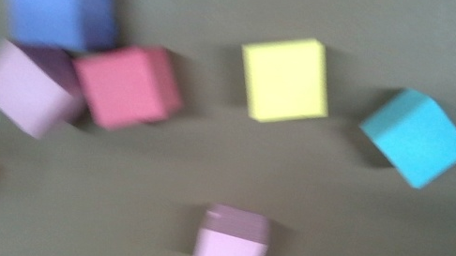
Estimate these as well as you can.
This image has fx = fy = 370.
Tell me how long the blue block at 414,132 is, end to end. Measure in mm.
83 mm, roughly.

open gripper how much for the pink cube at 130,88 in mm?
About 81 mm.

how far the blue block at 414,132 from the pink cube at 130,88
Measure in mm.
245 mm or so.

